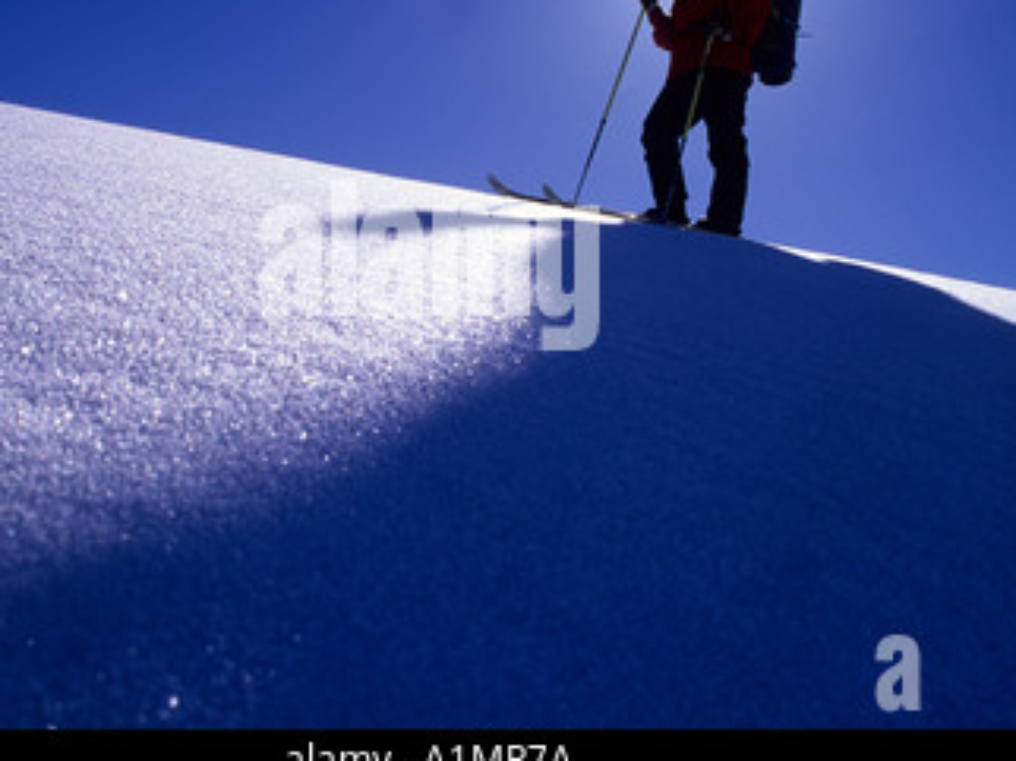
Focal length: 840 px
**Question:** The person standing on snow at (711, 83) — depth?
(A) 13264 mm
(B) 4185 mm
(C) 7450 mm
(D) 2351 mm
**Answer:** (B) 4185 mm

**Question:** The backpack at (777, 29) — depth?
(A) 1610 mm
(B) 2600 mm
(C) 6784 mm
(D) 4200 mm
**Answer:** (D) 4200 mm

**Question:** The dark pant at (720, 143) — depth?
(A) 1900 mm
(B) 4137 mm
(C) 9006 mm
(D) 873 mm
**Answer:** (B) 4137 mm

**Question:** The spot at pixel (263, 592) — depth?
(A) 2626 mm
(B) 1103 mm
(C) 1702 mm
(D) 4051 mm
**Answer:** (B) 1103 mm

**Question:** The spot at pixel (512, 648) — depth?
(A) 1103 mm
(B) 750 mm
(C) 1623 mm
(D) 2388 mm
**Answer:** (A) 1103 mm

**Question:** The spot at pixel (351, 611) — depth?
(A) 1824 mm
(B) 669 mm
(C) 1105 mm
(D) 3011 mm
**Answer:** (C) 1105 mm

